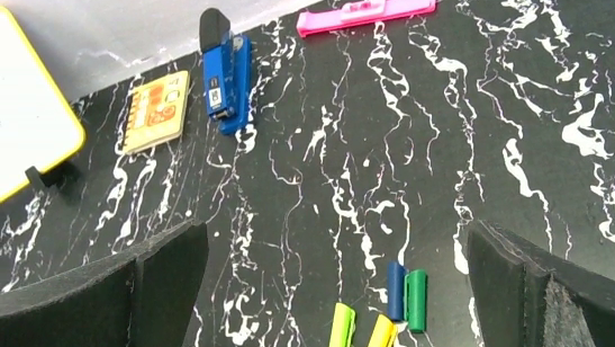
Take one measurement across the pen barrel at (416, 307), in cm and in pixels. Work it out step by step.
True span ~ 4.1 cm
Edge pixels: (416, 270), (416, 331)
Apparent span = 331 - 270 = 61 px
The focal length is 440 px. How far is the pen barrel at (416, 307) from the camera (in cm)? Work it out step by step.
Depth = focal length * true span / apparent span = 440 * 4.1 / 61 = 29.6 cm
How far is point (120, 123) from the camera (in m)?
0.563
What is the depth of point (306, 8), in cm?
54.2
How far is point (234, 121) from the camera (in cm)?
47.0
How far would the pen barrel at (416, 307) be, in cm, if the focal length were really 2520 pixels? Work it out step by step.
Depth = focal length * true span / apparent span = 2520 * 4.1 / 61 = 169.4 cm
